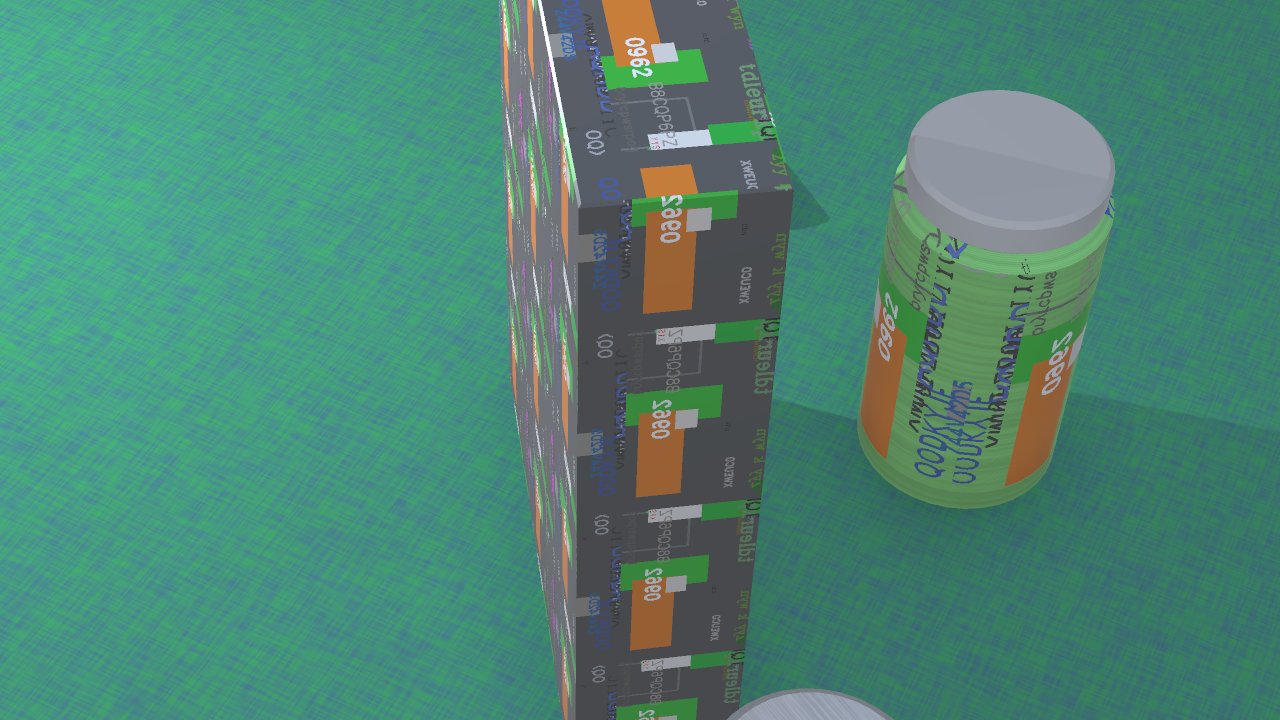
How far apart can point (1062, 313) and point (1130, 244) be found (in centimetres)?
19.4

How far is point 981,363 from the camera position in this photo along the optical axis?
0.763 metres

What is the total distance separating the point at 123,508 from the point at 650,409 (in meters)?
0.306

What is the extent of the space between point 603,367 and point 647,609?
0.114m

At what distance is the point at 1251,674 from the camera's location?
782 millimetres

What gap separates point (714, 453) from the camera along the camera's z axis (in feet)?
2.004

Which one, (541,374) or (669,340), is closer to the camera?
(669,340)

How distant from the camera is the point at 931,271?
74.3 centimetres

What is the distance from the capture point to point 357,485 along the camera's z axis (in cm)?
83.1

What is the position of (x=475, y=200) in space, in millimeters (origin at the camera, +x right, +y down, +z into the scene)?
(-72, -70, 940)

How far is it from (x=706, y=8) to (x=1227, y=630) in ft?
1.143

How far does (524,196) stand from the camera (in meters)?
0.701

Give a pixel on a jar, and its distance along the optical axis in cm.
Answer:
(984,296), 73.9 cm

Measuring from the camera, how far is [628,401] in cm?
58.8

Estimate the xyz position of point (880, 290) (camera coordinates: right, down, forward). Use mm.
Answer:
(88, -25, 787)

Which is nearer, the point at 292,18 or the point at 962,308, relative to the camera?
the point at 962,308

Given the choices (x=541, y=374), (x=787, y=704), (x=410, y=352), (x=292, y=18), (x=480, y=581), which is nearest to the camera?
(x=787, y=704)

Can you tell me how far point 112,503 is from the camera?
82.2cm
